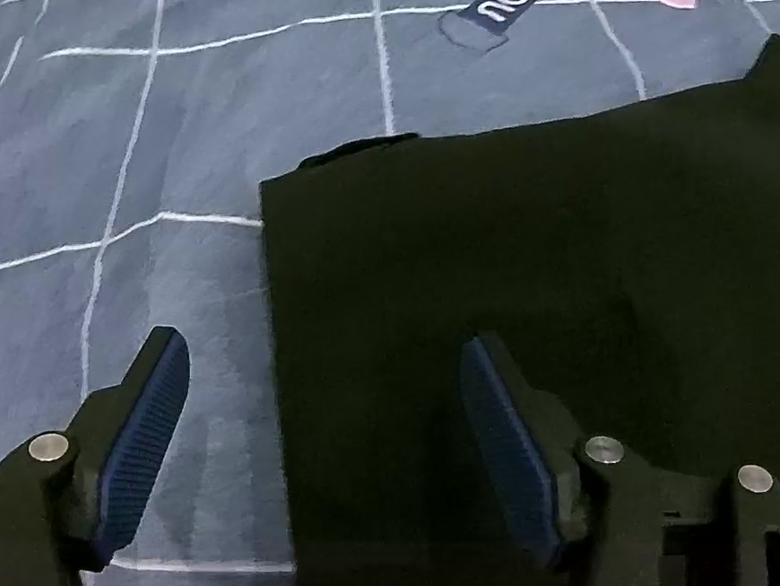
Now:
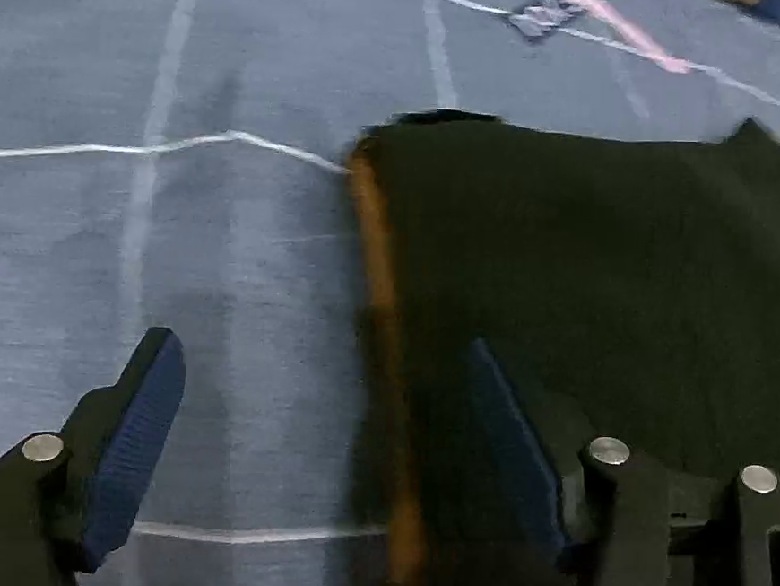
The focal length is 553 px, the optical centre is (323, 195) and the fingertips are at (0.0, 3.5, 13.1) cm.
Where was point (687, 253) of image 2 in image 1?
[683, 217]
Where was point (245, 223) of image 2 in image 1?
[171, 296]
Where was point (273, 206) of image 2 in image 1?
[192, 275]
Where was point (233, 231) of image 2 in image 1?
[162, 305]
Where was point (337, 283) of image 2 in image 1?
[254, 333]
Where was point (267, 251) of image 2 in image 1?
[189, 318]
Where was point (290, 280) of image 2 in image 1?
[209, 340]
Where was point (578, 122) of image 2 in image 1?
[551, 103]
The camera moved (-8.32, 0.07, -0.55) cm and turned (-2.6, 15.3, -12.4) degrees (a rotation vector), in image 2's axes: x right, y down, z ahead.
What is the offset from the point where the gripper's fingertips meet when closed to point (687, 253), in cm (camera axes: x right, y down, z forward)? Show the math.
Match in image 1: (683, 217)
Lens distortion: too large to triangulate
Estimated depth ≈ 19.1 cm
Right of the camera ≈ 15.0 cm
Down from the camera ≈ 2.4 cm
Offset = (right, down, depth) − fingertips = (15.0, 2.4, 19.1) − (0.0, 3.5, 13.1) = (15.0, -1.1, 6.0) cm
Would closing now pinch that exact spot? no
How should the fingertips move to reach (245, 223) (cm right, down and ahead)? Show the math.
Match in image 1: (171, 296)
Lens distortion: small
Without the rotation = (171, 296) rotated by (2.6, -15.3, 12.4) degrees = (-21, 225)
Disparity in x = -21 − 245 = -266 px
Pixels from centre = -21 − 323 = -344 px
Depth = (focal length × move right − pixels from centre × move ahead) ÷ disparity = (553 × (-8.32) − (-344) × (-0.55)) ÷ (-266) = (-4600.96 − 189.2) ÷ (-266) = -4790.16 ÷ (-266) = 18.0 cm
Right of the camera = (x − centre x) × depth ÷ focal length = (245 − 323) × 18.0 ÷ 553 = -2.5 cm
Down from the camera = (y − centre y) × depth ÷ focal length = (223 − 195) × 18.0 ÷ 553 = 0.9 cm
Offset = (right, down, depth) − fingertips = (-2.5, 0.9, 18.0) − (0.0, 3.5, 13.1) = (-2.5, -2.6, 4.9) cm
Would closing now pinch that exact spot? no
